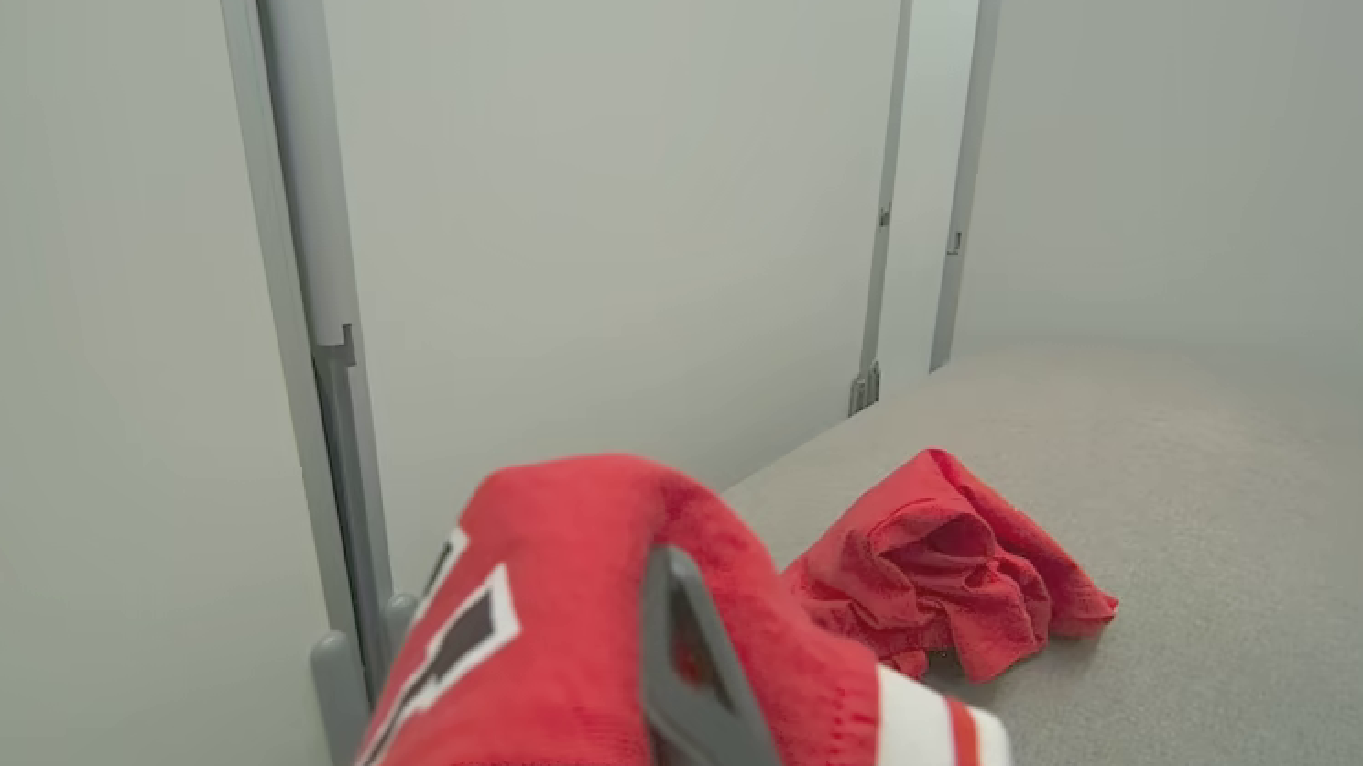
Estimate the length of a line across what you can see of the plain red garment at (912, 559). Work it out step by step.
True span ≈ 12.1 cm
Opposite edges: (853, 503), (1018, 660)
Apparent span = √((1018 − 853)² + (660 − 503)²) = 228 px
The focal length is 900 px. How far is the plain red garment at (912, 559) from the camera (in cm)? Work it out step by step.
Distance from the camera = focal length × true span ÷ apparent span = 900 × 12.1 ÷ 228 = 47.8 cm
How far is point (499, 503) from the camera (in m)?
0.097
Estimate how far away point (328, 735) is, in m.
0.819
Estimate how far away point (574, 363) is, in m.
0.956
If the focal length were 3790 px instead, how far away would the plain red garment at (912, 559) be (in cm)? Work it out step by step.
Distance from the camera = focal length × true span ÷ apparent span = 3790 × 12.1 ÷ 228 = 201.1 cm
